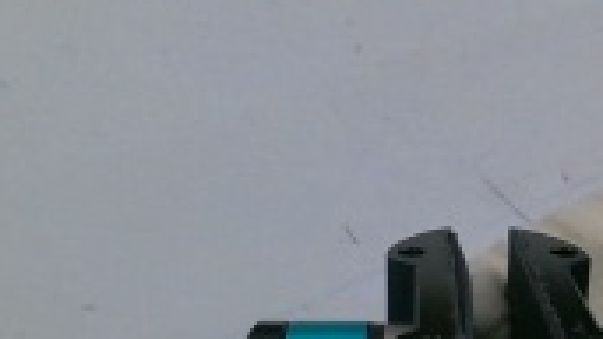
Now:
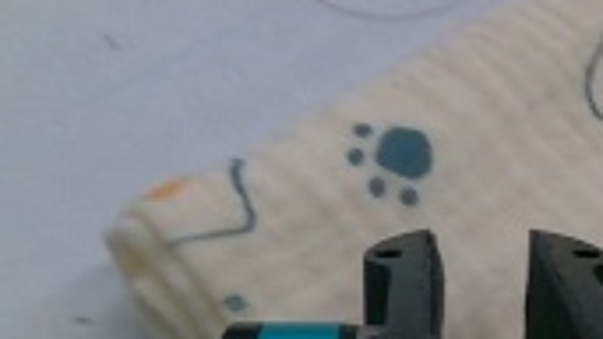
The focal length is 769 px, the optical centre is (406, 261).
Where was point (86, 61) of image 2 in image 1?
[331, 252]
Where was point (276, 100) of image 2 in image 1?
hidden
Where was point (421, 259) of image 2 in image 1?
on the gripper
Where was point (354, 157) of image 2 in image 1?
out of view
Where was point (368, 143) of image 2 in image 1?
out of view
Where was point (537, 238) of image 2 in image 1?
on the gripper
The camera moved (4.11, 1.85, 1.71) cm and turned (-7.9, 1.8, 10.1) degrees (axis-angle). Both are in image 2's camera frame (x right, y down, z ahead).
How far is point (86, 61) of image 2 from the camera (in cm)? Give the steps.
Match in image 1: (331, 252)
Lens distortion: small
Without the rotation = (331, 252) rotated by (7.9, -1.8, -10.1) degrees = (296, 161)
Shift in x = 296 - 86 = 210 px
Pixels from centre = 296 - 406 = -110 px
Depth = (focal length * move right - pixels from centre * move ahead) / shift = (769 * 4.11 - (-110) * 1.71) / 210 = (3160.59 - (-188.1)) / 210 = 3348.69 / 210 = 15.9 cm
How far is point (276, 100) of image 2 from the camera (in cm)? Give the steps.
Match in image 1: hidden, so can't triangulate
Depth by eye: about 15.8 cm
